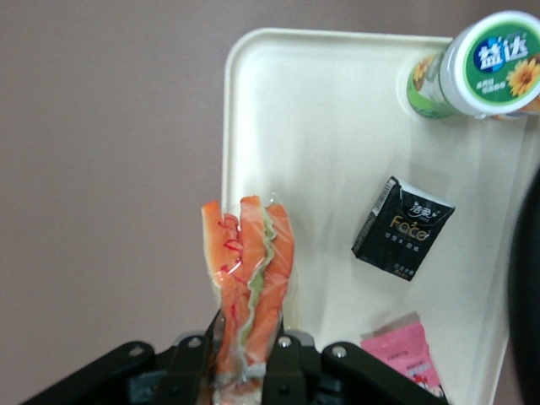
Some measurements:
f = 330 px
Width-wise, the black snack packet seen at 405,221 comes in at 53 mm.
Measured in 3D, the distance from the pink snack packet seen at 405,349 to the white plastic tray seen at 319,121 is 212 mm.
